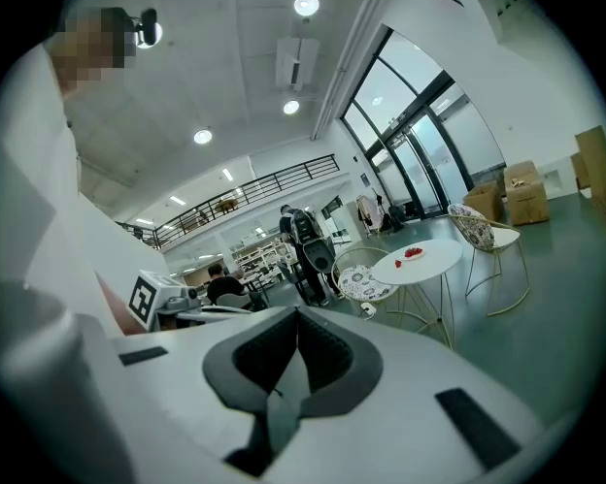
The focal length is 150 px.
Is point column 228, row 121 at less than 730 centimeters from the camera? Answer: yes
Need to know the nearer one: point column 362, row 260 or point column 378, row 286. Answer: point column 378, row 286
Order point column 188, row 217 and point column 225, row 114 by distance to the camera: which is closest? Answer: point column 225, row 114
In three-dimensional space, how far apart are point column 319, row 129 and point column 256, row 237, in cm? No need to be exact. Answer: 484 centimeters
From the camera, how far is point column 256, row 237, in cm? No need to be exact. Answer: 496 centimeters
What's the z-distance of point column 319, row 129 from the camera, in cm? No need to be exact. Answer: 493 centimeters
